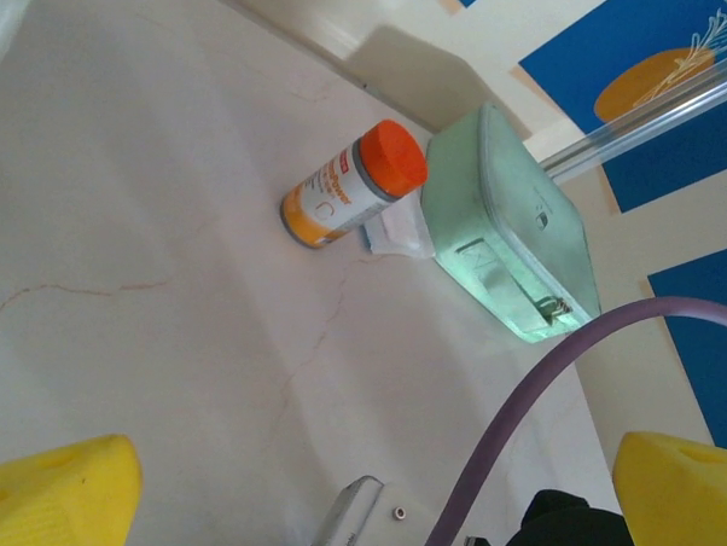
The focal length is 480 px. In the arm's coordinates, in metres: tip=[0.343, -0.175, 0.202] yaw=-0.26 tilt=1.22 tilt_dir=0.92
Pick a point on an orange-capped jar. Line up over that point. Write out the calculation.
Orange-capped jar: at (382, 167)
Where the gripper would land: (57, 537)
Error right in the image ≈ 0.089 m
Error up in the image ≈ 0.214 m
Image right, in the arm's axes = (cos(yaw), sin(yaw)) = (cos(-0.26), sin(-0.26)) = (0.966, -0.257)
Image up, in the arm's axes = (-sin(yaw), cos(yaw)) = (0.257, 0.966)
Move = error right × image right + error up × image up = 0.089 × (0.966, -0.257) + 0.214 × (0.257, 0.966) = (0.141, 0.184) m
New position = tip + move = (0.343, -0.175) + (0.141, 0.184) = (0.484, 0.009) m
Length of the move = √(0.141² + 0.184²) = 0.232 m
Lined up before moving (within 0.02 m)? 0.232 ≥ 0.02, so no
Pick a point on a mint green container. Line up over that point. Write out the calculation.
Mint green container: at (507, 233)
Where the gripper would land: (57, 537)
Error right in the image ≈ 0.283 m
Error up in the image ≈ 0.281 m
Image right, in the arm's axes = (cos(yaw), sin(yaw)) = (cos(-0.26), sin(-0.26)) = (0.966, -0.257)
Image up, in the arm's axes = (-sin(yaw), cos(yaw)) = (0.257, 0.966)
Move = error right × image right + error up × image up = 0.283 × (0.966, -0.257) + 0.281 × (0.257, 0.966) = (0.346, 0.199) m
New position = tip + move = (0.343, -0.175) + (0.346, 0.199) = (0.689, 0.024) m
Length of the move = √(0.346² + 0.199²) = 0.399 m
Lined up before moving (within 0.02 m)? 0.399 ≥ 0.02, so no
